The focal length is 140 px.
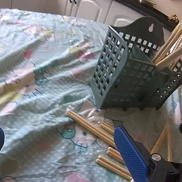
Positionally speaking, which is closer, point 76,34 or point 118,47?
point 118,47

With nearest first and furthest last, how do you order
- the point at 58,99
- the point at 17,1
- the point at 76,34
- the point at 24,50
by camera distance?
the point at 58,99 → the point at 24,50 → the point at 76,34 → the point at 17,1

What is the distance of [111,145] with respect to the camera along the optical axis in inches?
7.62

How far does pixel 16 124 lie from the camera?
6.28 inches

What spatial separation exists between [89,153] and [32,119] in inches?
3.64

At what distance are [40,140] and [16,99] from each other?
0.078 m

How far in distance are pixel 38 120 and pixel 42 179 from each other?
79mm

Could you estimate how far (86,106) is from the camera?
0.223 m

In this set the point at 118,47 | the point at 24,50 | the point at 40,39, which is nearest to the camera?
the point at 118,47

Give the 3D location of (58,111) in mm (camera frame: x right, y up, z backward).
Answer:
(-48, -31, -194)

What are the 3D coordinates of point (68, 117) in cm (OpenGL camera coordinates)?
(-3.3, -3.9, -19.5)

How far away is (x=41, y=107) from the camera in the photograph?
0.191 metres

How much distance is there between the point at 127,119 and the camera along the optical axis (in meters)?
0.240

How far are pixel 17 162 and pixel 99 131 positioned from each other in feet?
0.400

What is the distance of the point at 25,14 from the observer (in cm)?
42.7

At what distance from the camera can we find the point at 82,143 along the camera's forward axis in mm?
181

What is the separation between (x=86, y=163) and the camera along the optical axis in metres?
0.161

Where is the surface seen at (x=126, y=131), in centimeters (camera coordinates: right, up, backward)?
(3.0, -3.2, -10.5)

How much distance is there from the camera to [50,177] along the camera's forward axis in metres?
0.133

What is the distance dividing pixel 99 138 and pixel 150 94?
0.130 m

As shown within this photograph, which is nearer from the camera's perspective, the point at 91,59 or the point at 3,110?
the point at 3,110

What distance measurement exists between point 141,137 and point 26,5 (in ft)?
4.935

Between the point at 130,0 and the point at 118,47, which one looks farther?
the point at 130,0
